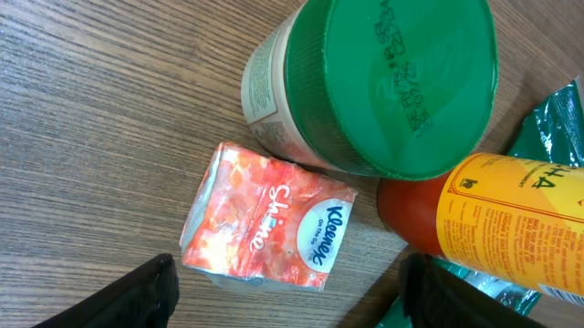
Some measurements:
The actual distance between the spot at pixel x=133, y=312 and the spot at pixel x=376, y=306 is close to 169 mm.
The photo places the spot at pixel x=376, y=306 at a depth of 198 mm.
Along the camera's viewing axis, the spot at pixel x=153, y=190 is 138 mm out.
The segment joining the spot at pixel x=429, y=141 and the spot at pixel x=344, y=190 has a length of 63 mm.
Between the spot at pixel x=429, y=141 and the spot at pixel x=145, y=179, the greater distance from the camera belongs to the spot at pixel x=145, y=179.
